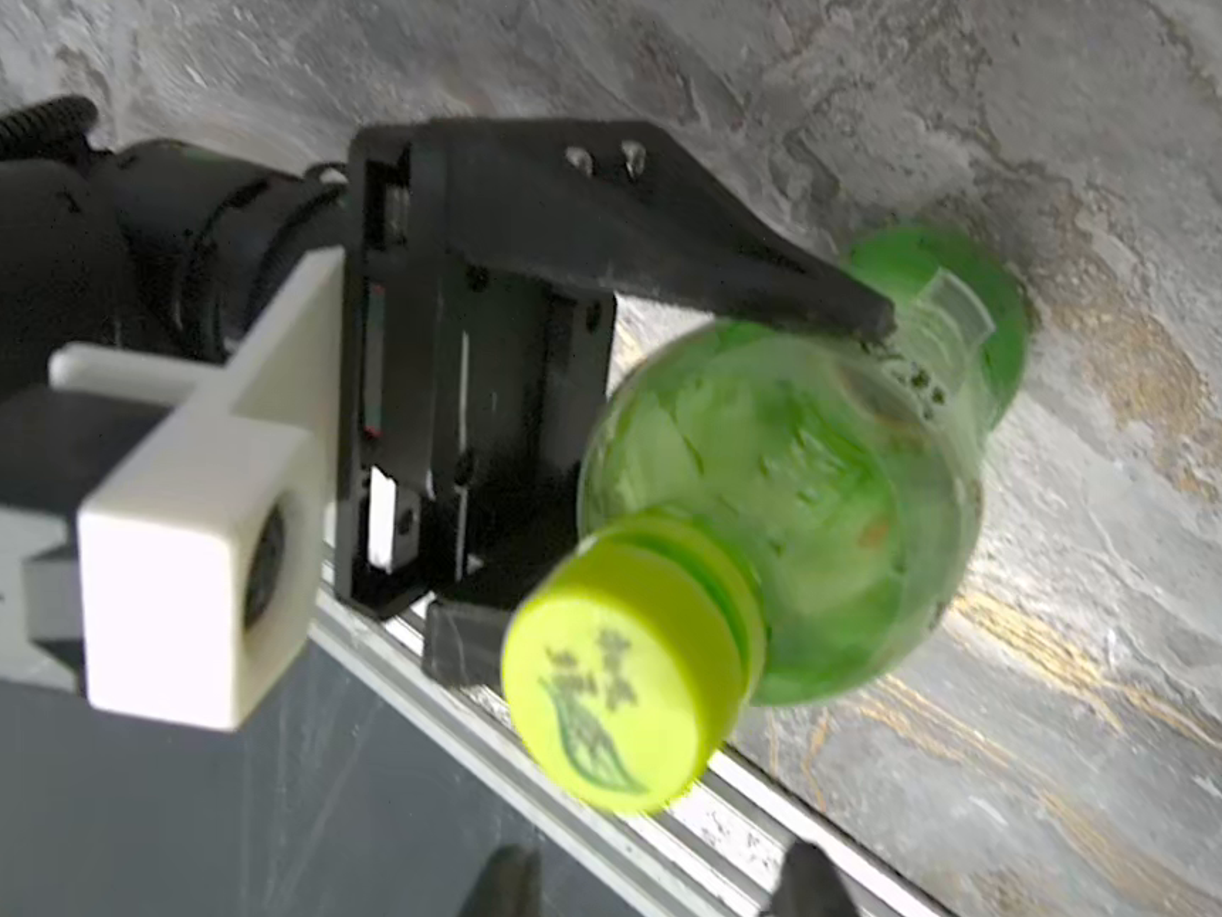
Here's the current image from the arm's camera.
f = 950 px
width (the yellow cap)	4 cm
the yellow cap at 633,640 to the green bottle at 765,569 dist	3 cm
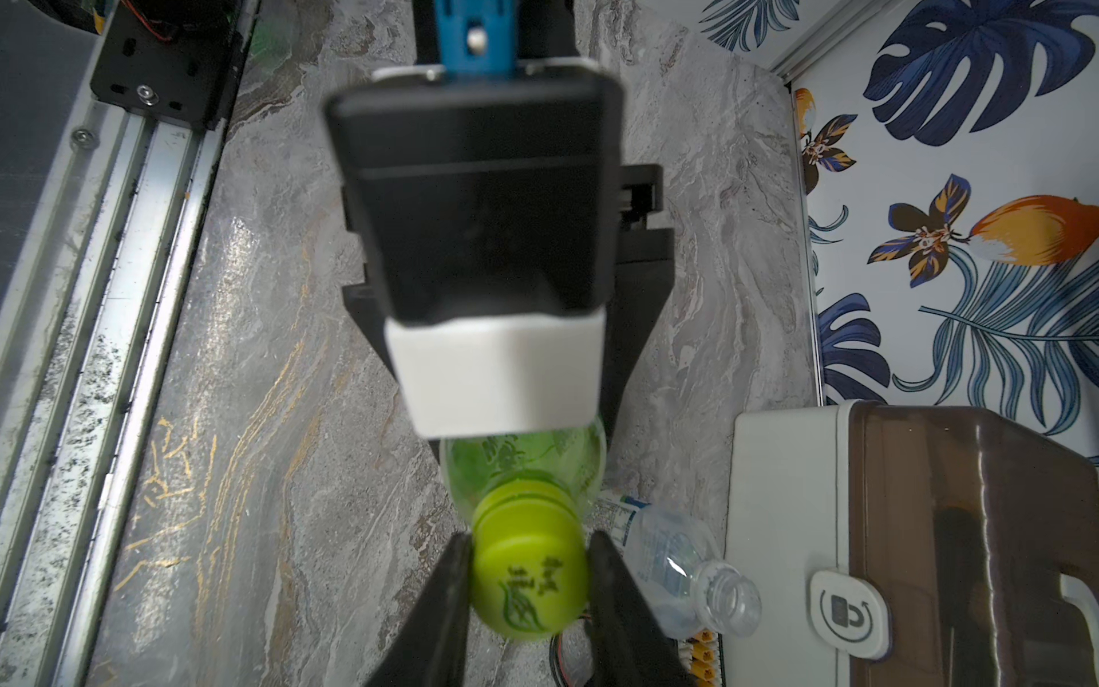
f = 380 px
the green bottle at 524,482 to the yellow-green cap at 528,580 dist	2 cm
